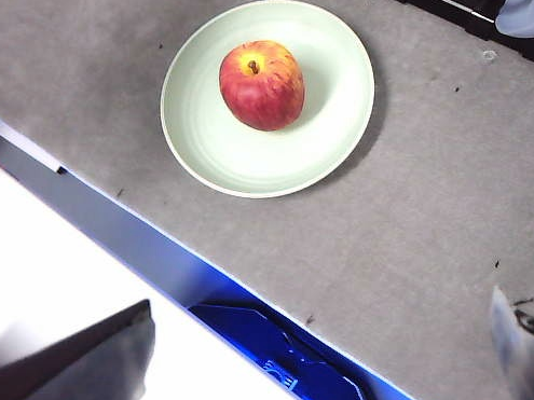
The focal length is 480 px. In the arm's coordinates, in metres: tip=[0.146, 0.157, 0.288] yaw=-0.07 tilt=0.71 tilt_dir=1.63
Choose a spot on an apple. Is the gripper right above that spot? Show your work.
Apple: at (260, 76)
Spot straight below the gripper: (360, 360)
Gap right in the image ≈ -0.076 m
Gap up in the image ≈ 0.219 m
Image right, in the arm's axes = (cos(yaw), sin(yaw)) = (cos(-0.07), sin(-0.07)) = (0.998, -0.070)
Image up, in the arm's axes = (-sin(yaw), cos(yaw)) = (0.070, 0.998)
Move = gap right × image right + gap up × image up = -0.076 × (0.998, -0.070) + 0.219 × (0.070, 0.998) = (-0.061, 0.224) m
Target = tip + move = (0.146, 0.157) + (-0.061, 0.224) = (0.085, 0.381) m
Distance to move = √((-0.061)² + 0.224²) = 0.232 m
Lined up (within 0.02 m)? 0.232 ≥ 0.02, so no
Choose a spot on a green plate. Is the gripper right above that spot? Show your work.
Green plate: at (241, 161)
Spot straight below the gripper: (360, 360)
Gap right in the image ≈ -0.107 m
Gap up in the image ≈ 0.176 m
Image right, in the arm's axes = (cos(yaw), sin(yaw)) = (cos(-0.07), sin(-0.07)) = (0.998, -0.070)
Image up, in the arm's axes = (-sin(yaw), cos(yaw)) = (0.070, 0.998)
Move = gap right × image right + gap up × image up = -0.107 × (0.998, -0.070) + 0.176 × (0.070, 0.998) = (-0.094, 0.183) m
Target = tip + move = (0.146, 0.157) + (-0.094, 0.183) = (0.052, 0.340) m
Distance to move = √((-0.094)² + 0.183²) = 0.206 m
Lined up (within 0.02 m)? 0.206 ≥ 0.02, so no
